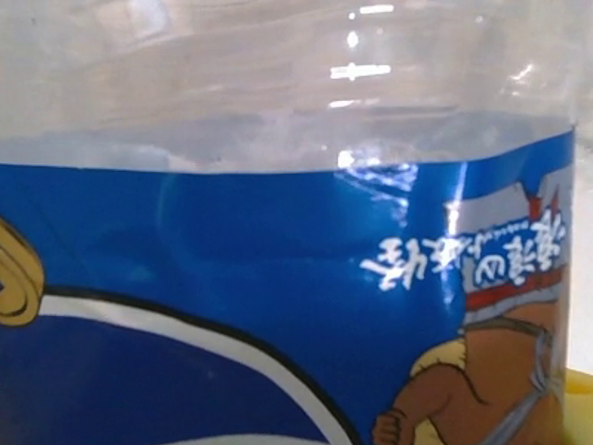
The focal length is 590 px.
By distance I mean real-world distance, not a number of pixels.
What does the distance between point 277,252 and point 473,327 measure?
19 millimetres

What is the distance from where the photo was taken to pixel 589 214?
0.642ft

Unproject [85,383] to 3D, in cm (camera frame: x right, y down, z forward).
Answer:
(-2.0, 1.5, 5.7)

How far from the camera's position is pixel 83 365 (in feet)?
0.19

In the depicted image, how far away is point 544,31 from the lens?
19.3 centimetres

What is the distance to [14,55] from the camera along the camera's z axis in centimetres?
19.5

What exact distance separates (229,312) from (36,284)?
2.0 cm

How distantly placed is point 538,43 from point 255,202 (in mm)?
175

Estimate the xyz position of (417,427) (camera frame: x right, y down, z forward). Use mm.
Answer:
(11, 19, 55)

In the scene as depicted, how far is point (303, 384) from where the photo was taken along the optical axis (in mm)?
53

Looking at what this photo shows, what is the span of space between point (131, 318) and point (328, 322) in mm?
18

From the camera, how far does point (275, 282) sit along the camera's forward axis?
53 mm

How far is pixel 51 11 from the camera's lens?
19.5 cm

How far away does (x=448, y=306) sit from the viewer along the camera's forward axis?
54 millimetres

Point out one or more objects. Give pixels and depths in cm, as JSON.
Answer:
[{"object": "blue label", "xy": [246, 307], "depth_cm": 5.3}]
